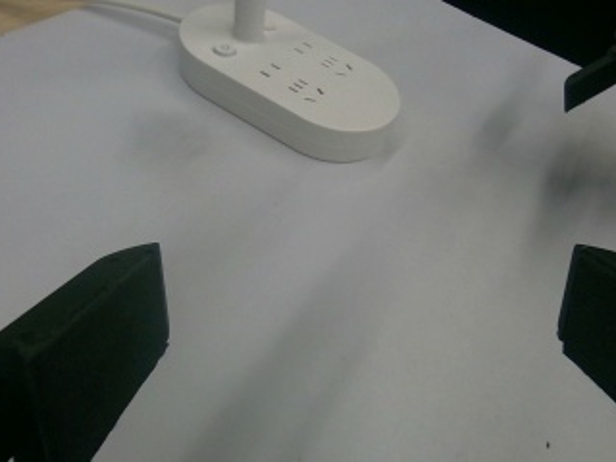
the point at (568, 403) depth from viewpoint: 0.225 metres
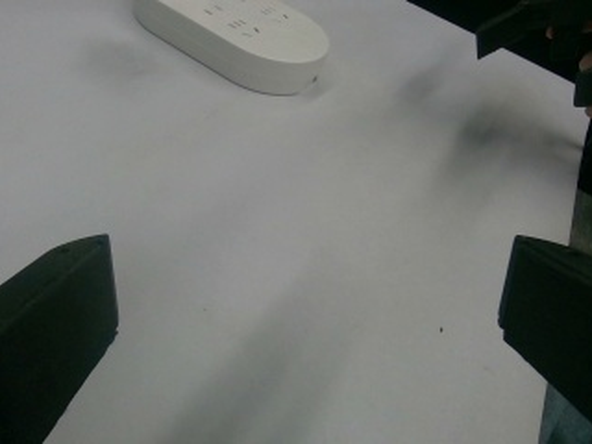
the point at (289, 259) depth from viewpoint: 0.228 metres
